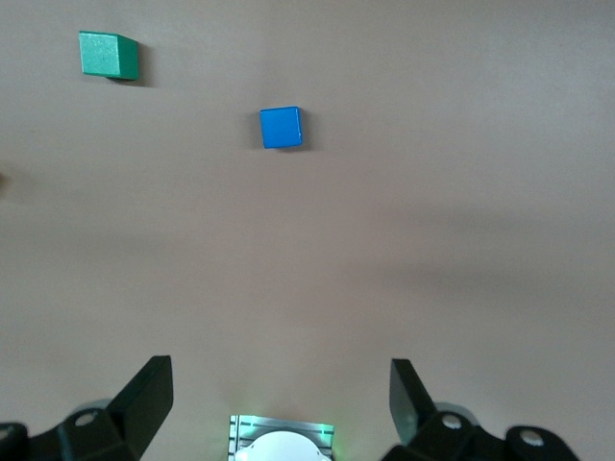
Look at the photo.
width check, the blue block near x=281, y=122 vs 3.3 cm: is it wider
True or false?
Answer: True.
